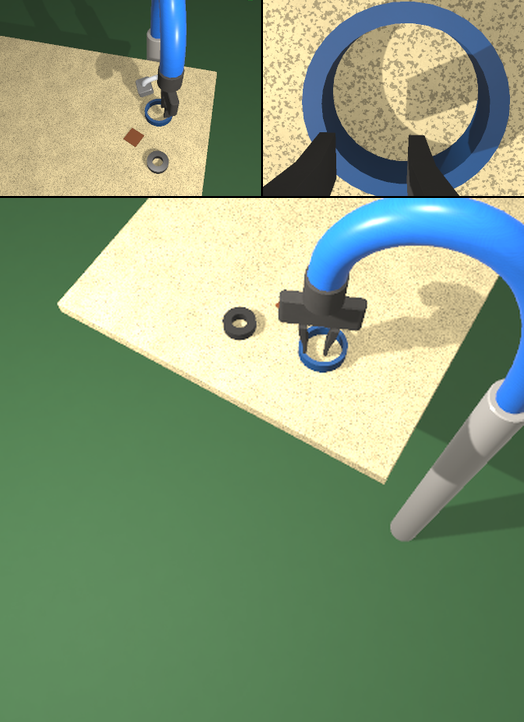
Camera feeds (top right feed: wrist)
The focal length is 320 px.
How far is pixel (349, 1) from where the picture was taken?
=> About 15.6 cm.
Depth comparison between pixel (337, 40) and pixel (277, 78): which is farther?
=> It would be pixel (277, 78).
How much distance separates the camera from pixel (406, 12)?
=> The depth is 13.3 cm.
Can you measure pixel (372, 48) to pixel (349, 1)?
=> About 2.5 cm, straight-line.
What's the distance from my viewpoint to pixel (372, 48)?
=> Estimated at 16.2 cm.
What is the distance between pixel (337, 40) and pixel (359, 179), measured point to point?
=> About 6.6 cm.
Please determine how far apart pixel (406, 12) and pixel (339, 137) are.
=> Close to 7.0 cm.
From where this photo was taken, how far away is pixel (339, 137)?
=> Its depth is about 16.1 cm.
